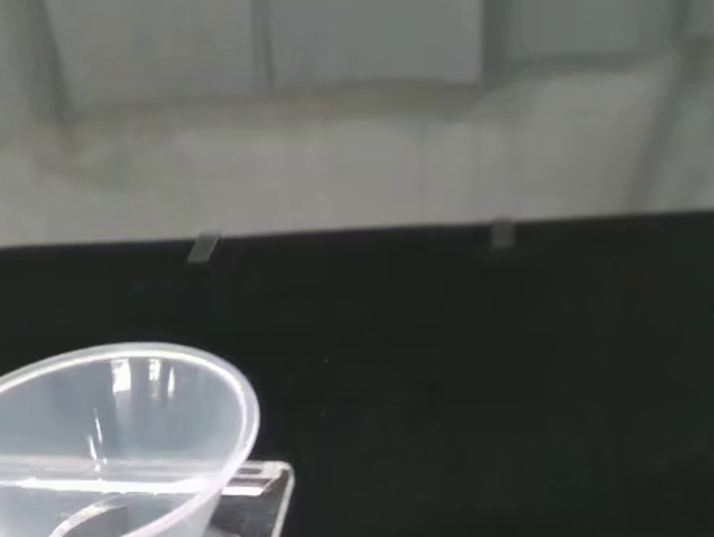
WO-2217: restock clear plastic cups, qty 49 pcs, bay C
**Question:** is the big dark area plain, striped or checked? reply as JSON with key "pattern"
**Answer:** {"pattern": "plain"}

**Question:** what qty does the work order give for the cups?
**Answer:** The work order calls for 49 pcs.

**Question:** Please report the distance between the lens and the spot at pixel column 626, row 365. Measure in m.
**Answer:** Close to 0.627 metres.

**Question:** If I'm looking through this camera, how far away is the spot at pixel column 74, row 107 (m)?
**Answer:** 1.129 metres.

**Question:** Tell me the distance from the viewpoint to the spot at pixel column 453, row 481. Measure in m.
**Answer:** Estimated at 0.548 metres.

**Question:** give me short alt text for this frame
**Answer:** Clear plastic vessel against a black background

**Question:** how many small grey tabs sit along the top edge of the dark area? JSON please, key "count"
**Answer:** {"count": 2}

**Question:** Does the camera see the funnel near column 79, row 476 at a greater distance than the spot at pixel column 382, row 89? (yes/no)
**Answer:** No

